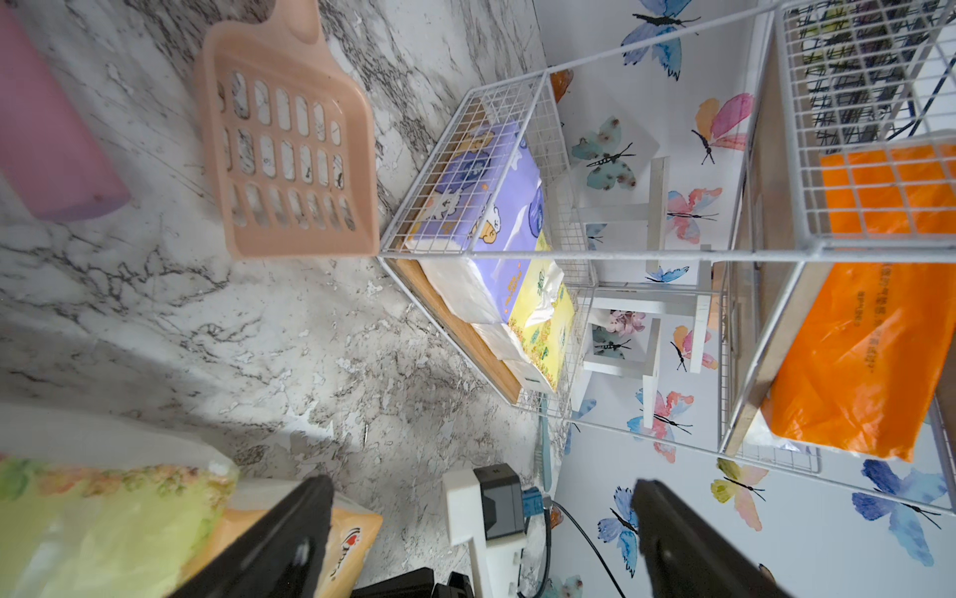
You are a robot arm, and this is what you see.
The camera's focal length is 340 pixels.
> Forward distance along the approach axis, fingertips to the bright orange pack?
I'd say 83 mm.
> How far is the bright orange pack displaced sideways from the gripper fingers?
Maybe 205 mm right.
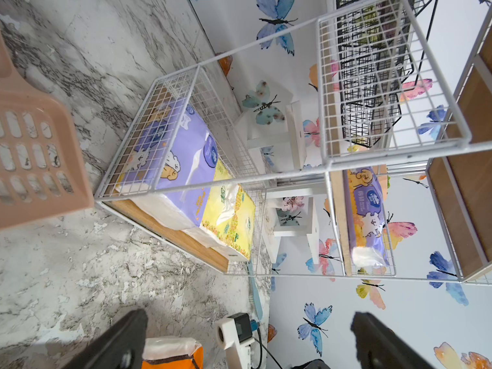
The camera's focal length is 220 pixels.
> Forward distance along the approach axis, fingertips to the peach slotted scoop?
I'd say 99 mm.
> How far is the peach slotted scoop displaced sideways from the gripper fingers?
Maybe 188 mm left.
